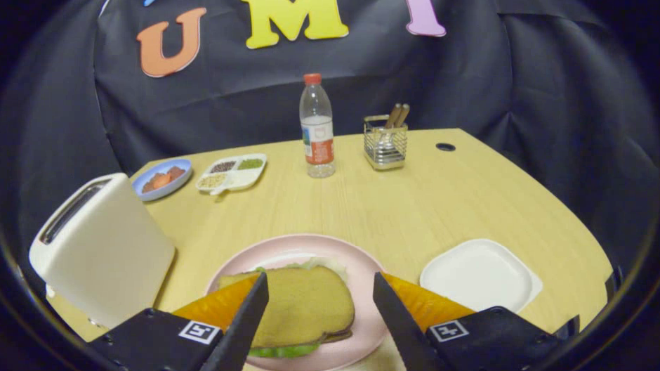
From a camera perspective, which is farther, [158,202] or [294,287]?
[158,202]

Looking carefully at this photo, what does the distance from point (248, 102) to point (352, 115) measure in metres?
0.384

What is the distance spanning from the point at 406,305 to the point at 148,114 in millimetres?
1032

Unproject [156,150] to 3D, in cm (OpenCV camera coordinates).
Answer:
(-72.8, -16.3, 73.3)

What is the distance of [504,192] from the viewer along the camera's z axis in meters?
0.371

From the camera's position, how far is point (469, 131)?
834mm

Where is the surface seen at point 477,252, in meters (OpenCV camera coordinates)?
(0.204, 0.109, 0.252)

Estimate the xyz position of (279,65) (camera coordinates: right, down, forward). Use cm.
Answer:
(-17.5, -47.9, 67.2)

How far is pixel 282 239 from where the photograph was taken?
289 millimetres

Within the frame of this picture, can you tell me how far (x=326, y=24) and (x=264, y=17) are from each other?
22.8 cm

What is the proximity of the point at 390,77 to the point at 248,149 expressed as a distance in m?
0.586

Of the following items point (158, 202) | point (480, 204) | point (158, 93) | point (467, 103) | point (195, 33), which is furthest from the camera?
point (467, 103)

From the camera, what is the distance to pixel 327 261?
10.60 inches

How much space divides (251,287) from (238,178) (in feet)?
1.311

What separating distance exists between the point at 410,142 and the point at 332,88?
0.350m

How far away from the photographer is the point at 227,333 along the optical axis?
0.225ft

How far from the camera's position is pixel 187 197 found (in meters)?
0.446

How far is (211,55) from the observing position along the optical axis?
1.968ft

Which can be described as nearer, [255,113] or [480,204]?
[480,204]

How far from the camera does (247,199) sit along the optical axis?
0.428 metres

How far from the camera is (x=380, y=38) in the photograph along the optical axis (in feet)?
2.065

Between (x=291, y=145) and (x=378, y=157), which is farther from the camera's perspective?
(x=291, y=145)

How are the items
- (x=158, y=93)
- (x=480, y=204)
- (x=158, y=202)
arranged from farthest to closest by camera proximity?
(x=158, y=93)
(x=158, y=202)
(x=480, y=204)
